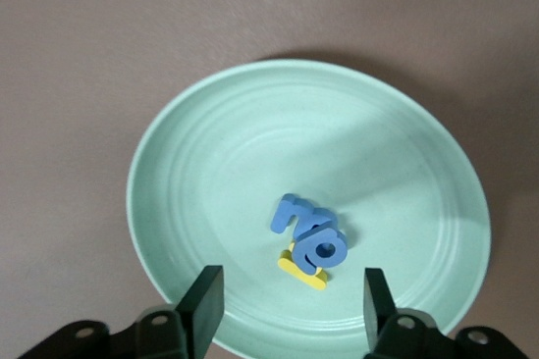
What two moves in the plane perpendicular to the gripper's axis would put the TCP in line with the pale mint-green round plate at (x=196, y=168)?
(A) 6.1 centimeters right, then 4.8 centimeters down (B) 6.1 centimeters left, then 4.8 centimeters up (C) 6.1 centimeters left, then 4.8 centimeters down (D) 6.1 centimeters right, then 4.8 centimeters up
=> (B) 6.1 centimeters left, then 4.8 centimeters up
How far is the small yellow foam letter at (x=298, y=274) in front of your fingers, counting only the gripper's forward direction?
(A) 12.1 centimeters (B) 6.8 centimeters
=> (B) 6.8 centimeters
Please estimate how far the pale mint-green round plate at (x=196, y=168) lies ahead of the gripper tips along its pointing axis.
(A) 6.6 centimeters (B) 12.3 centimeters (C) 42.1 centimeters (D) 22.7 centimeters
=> (A) 6.6 centimeters
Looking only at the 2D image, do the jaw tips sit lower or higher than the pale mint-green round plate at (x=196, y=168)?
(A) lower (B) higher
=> (A) lower
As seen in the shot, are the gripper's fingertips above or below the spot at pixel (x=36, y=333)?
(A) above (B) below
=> (A) above
